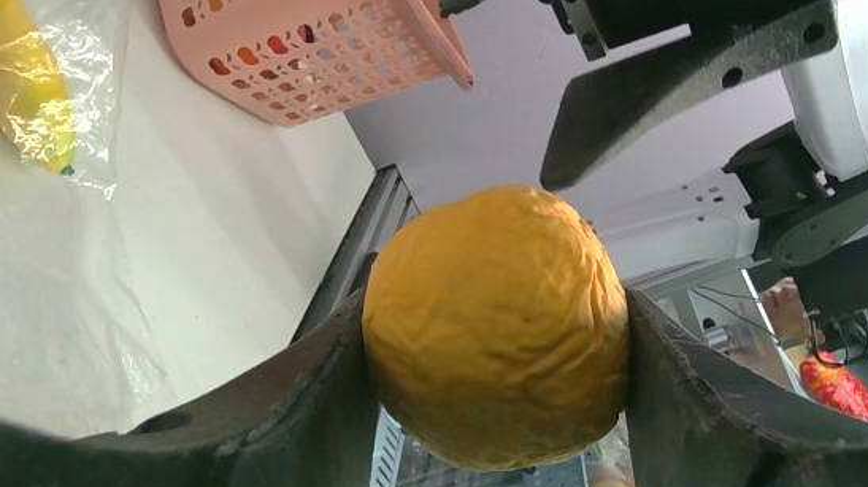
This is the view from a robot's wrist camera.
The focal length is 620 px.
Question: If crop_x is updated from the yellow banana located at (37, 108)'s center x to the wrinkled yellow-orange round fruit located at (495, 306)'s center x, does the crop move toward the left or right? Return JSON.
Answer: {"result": "right"}

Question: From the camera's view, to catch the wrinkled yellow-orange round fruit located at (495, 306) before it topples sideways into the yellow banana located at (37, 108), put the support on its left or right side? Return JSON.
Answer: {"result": "left"}

